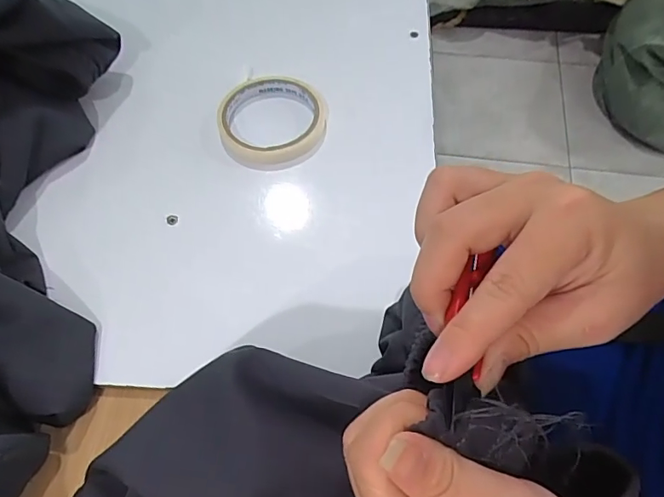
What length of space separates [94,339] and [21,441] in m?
0.076

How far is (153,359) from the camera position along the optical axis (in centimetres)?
34.4

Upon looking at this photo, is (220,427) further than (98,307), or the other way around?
(98,307)

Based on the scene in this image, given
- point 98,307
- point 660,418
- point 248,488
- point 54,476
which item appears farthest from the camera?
point 98,307

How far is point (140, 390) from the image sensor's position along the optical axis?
0.334 m

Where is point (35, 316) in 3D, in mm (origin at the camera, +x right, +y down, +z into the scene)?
(-204, 46, 332)

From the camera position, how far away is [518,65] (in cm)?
151.2

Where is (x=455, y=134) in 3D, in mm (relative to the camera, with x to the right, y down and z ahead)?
(369, -338, 1441)

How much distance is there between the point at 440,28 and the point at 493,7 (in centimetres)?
16.8

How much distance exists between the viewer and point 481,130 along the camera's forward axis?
1.429 metres

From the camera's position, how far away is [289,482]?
240mm

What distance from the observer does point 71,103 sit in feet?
1.382

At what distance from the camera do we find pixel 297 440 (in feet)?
0.806

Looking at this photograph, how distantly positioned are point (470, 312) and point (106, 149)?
36.6 centimetres

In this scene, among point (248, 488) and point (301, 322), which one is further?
point (301, 322)

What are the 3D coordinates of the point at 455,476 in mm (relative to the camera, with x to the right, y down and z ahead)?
(43, 78, 166)

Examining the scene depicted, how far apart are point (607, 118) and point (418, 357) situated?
4.840 feet

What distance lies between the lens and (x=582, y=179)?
4.343ft

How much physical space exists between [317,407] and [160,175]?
0.257 m

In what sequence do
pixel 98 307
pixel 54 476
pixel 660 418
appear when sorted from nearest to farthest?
1. pixel 660 418
2. pixel 54 476
3. pixel 98 307

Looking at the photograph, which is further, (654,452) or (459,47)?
(459,47)

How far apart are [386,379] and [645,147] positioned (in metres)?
1.410

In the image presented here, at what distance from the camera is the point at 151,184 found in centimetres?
40.8
